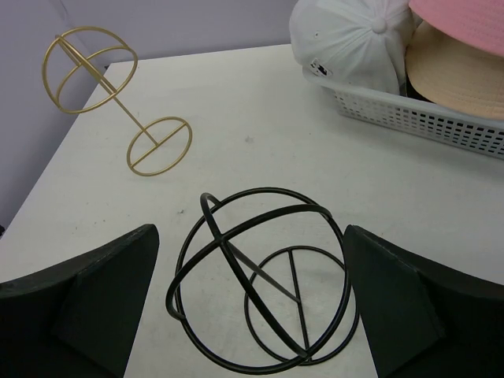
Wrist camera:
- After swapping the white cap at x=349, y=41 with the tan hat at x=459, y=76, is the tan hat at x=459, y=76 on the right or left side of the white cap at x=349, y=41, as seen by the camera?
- left
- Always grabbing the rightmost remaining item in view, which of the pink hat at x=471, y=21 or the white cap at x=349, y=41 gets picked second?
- the white cap
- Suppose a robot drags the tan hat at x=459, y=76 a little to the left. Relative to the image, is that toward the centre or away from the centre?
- toward the centre
